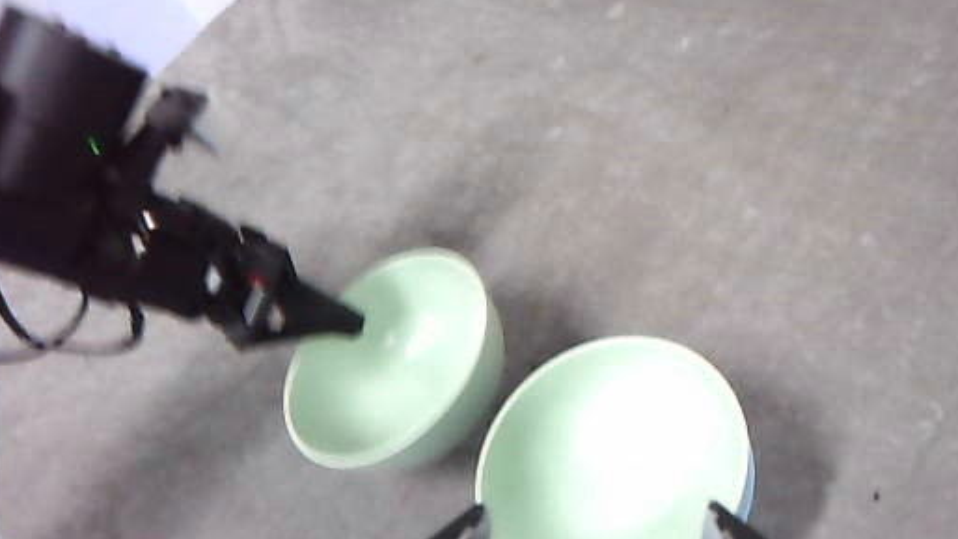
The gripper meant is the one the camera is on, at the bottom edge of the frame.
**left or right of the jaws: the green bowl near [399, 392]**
left

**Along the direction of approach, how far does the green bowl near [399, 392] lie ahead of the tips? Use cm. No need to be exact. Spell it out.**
thirty-seven centimetres

